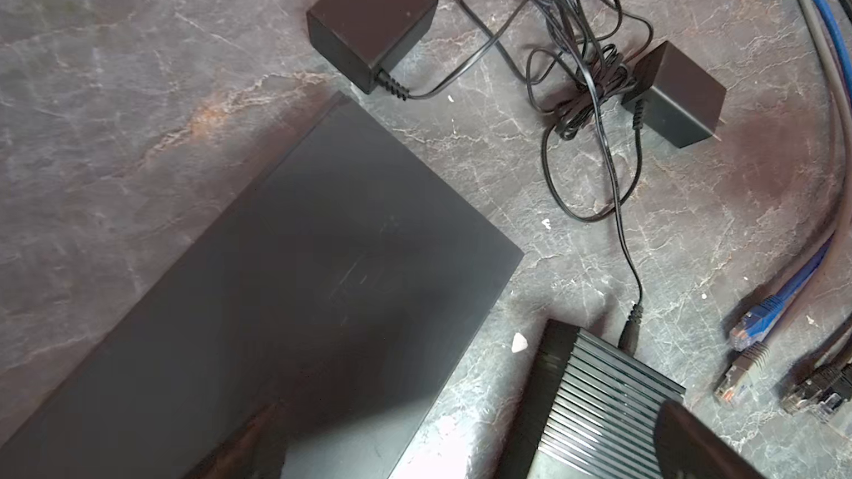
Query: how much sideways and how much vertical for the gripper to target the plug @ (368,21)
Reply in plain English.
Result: Aligning the claw with the plug @ (368,21) in the tool frame takes 0.041 m to the left and 0.083 m up.
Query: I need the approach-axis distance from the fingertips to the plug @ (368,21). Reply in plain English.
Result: Looking down the gripper's axis, the fingertips are behind the plug @ (368,21) by 0.118 m.
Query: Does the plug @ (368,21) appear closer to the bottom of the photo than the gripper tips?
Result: No.
